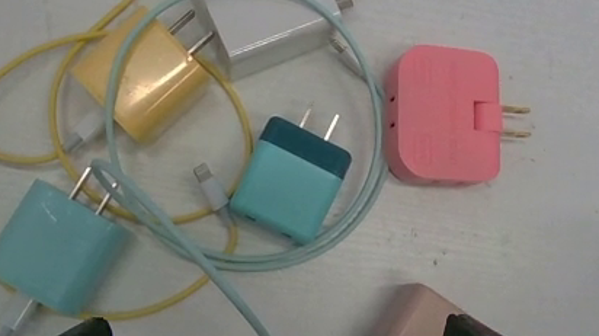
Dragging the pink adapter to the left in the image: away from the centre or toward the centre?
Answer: toward the centre
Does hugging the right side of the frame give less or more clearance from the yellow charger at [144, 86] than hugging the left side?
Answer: more
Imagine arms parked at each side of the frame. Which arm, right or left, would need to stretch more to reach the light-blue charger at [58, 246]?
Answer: right
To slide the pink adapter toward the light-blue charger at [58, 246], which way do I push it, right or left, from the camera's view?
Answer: left
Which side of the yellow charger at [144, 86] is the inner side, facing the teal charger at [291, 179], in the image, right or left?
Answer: right
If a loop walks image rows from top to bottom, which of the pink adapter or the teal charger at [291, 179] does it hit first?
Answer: the pink adapter
